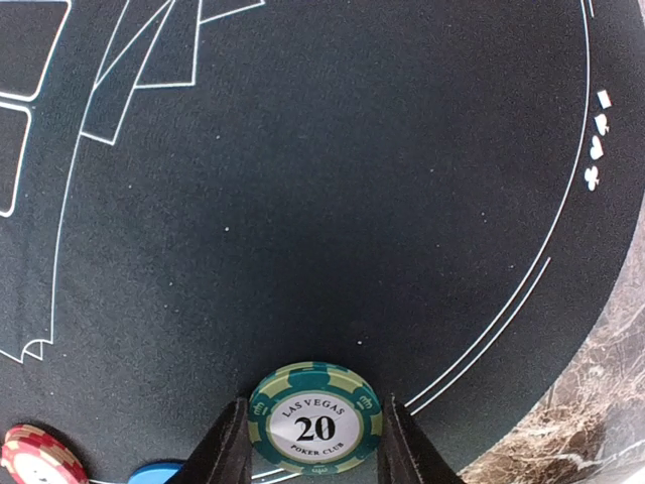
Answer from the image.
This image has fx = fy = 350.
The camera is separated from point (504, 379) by 0.105 metres.
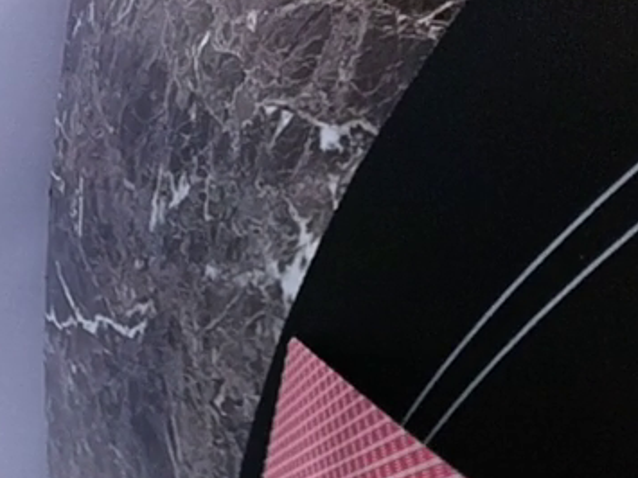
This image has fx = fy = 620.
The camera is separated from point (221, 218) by 0.192 metres.
